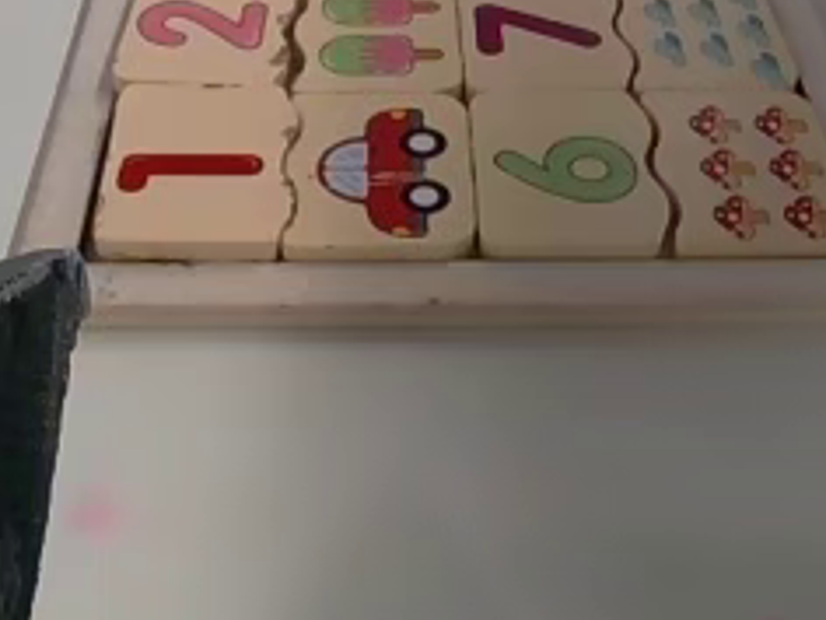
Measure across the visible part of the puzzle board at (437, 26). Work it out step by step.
True size ≈ 13.5 cm
Edges: (78, 26), (824, 26)
Size in the image = 824 - 78 = 746 px
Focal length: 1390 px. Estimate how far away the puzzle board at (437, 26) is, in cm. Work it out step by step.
Depth = focal length · true size / size in the image = 1390 · 13.5 / 746 = 25.2 cm
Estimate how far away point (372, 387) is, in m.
0.188
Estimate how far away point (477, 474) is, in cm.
17.7
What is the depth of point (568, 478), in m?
0.176
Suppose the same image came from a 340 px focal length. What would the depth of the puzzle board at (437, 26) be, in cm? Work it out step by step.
Depth = focal length · true size / size in the image = 340 · 13.5 / 746 = 6.2 cm
